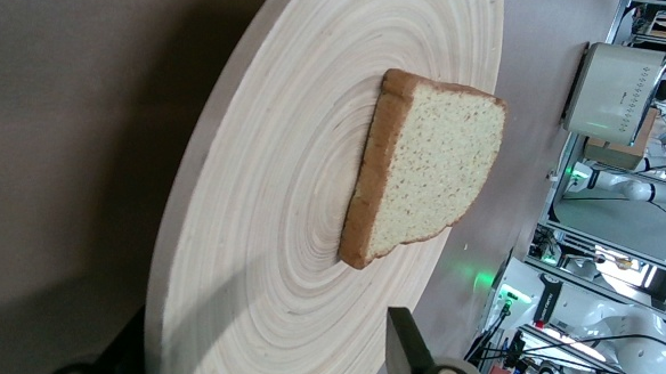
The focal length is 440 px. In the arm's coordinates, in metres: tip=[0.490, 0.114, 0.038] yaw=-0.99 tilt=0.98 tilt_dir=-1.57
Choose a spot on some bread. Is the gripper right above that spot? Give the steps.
Bread: pixel (433, 140)
Spot straight below the gripper: (237, 294)
Gap right in the picture ≈ 0.149 m
Gap up in the picture ≈ 0.005 m
Picture right, in the arm's axes = (cos(yaw), sin(yaw)) = (cos(-0.99), sin(-0.99)) = (0.549, -0.836)
Picture up, in the arm's axes = (-sin(yaw), cos(yaw)) = (0.836, 0.549)
Move = gap right × picture right + gap up × picture up = 0.149 × (0.549, -0.836) + 0.005 × (0.836, 0.549) = (0.086, -0.122) m
Target = tip + move = (0.490, 0.114) + (0.086, -0.122) = (0.576, -0.008) m
Distance to move = √(0.086² + (-0.122)²) = 0.149 m
Lined up (within 0.02 m)? 0.149 ≥ 0.02, so no
